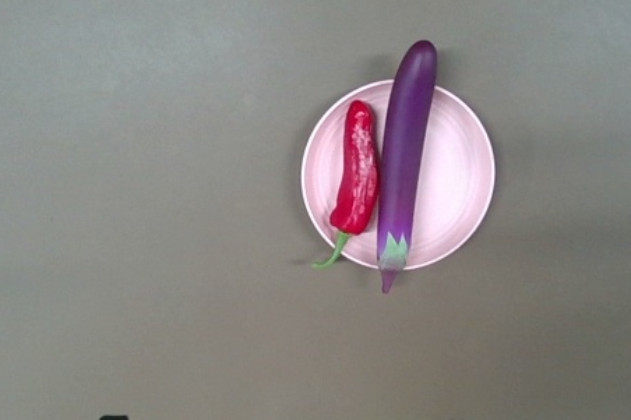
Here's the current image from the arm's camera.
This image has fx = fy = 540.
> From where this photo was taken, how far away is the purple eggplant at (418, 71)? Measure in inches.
Approximately 19.1 in.
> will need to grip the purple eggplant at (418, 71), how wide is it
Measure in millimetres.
37 mm wide.
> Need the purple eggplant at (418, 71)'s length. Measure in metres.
close to 0.245 m
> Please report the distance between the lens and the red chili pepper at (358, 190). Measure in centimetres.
Roughly 54.8 cm.
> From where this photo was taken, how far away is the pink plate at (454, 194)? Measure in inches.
22.8 in, roughly.
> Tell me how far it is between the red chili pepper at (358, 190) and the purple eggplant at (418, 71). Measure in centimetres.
My estimate is 12.8 cm.
